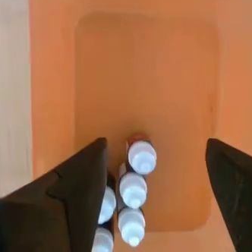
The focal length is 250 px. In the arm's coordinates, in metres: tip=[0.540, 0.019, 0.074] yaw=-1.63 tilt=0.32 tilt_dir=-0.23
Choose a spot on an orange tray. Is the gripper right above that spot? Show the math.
Orange tray: at (148, 69)
Where the gripper would land: (145, 142)
Error right in the picture ~ 0.005 m
Error up in the picture ~ 0.049 m
Picture right, in the arm's axes = (cos(yaw), sin(yaw)) = (cos(-1.63), sin(-1.63)) = (-0.059, -0.998)
Picture up, in the arm's axes = (-sin(yaw), cos(yaw)) = (0.998, -0.059)
Move = error right * picture right + error up * picture up = 0.005 * (-0.059, -0.998) + 0.049 * (0.998, -0.059) = (0.049, -0.008) m
New position = tip + move = (0.540, 0.019) + (0.049, -0.008) = (0.589, 0.011) m
Length of the move = sqrt(0.049**2 + (-0.008)**2) = 0.050 m
Lined up (within 0.02 m)? 0.050 >= 0.02, so no
